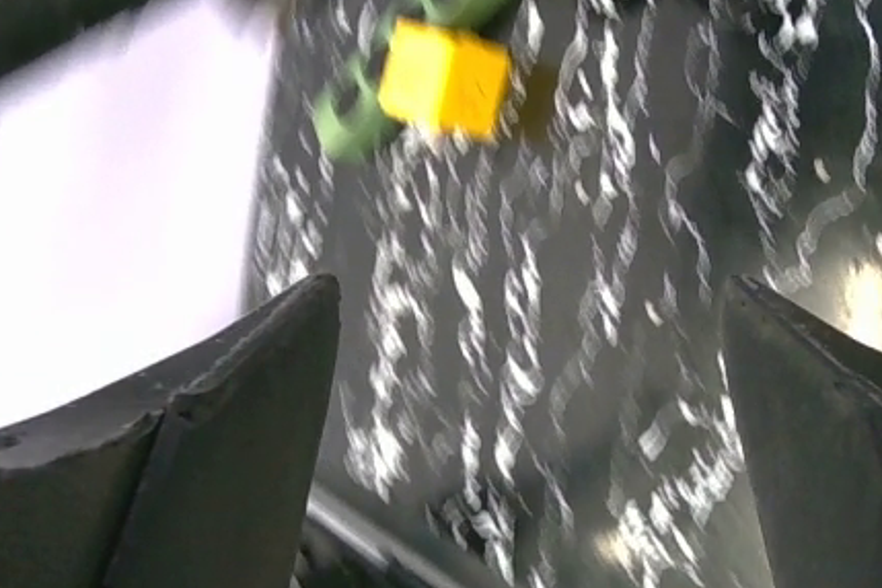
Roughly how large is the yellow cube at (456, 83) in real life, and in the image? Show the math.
Actual size ~ 8.2 cm
Endpoints: (386, 67), (504, 94)
Size in pixels = sqrt((504 - 386)**2 + (94 - 67)**2) = 121 px
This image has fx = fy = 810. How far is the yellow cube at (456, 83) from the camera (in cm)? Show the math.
Depth = focal length * actual size / size in pixels = 810 * 8.2 / 121 = 54.9 cm
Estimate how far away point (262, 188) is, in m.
0.781
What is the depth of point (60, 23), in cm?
24.9
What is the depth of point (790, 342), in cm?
10.9
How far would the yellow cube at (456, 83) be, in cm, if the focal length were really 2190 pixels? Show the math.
Depth = focal length * actual size / size in pixels = 2190 * 8.2 / 121 = 148.4 cm
